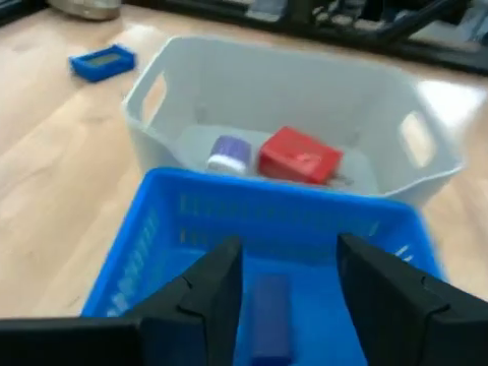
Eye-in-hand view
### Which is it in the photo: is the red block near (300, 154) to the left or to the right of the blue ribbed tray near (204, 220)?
Right

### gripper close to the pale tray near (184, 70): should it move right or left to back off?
Right

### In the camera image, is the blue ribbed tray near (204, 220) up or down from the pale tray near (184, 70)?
Down

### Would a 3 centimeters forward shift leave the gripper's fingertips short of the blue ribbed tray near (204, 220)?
Yes

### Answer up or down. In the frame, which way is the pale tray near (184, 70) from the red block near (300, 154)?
Up

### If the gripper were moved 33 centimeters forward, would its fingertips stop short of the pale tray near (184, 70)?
No

